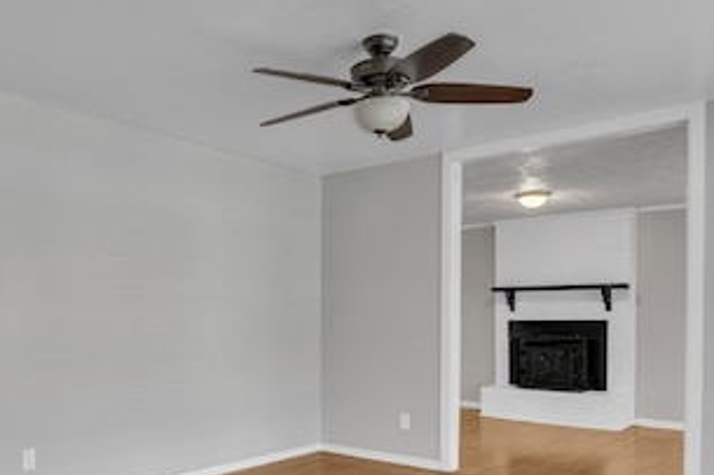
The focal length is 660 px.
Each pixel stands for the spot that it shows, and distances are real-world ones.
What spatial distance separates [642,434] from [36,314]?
617 centimetres

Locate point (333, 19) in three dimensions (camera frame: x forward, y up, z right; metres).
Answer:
(2.95, 0.90, -0.12)

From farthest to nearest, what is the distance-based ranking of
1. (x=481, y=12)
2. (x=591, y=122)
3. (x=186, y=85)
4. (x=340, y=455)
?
(x=340, y=455), (x=591, y=122), (x=186, y=85), (x=481, y=12)

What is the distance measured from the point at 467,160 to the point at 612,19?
6.85 ft

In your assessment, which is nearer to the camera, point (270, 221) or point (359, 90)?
point (359, 90)

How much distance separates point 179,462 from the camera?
4408 mm

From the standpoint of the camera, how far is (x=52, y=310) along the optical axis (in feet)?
12.2

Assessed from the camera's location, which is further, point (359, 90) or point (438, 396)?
point (438, 396)

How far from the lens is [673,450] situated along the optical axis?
20.5 ft

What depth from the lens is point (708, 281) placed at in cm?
424

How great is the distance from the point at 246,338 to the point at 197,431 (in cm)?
85

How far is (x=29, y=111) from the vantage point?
147 inches

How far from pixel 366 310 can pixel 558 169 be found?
2.02m

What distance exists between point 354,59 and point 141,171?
178cm

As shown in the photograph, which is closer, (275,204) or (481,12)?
(481,12)

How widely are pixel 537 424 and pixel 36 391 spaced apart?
19.0 feet

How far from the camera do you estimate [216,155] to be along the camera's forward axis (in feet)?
16.4

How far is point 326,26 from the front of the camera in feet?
9.89

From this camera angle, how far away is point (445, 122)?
453 cm

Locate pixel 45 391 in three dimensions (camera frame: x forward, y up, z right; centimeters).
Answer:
(361, -91, -185)

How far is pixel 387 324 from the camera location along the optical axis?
5430 millimetres

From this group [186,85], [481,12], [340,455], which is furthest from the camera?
[340,455]

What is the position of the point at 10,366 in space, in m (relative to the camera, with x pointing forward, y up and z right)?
(3.45, -0.72, -1.97)
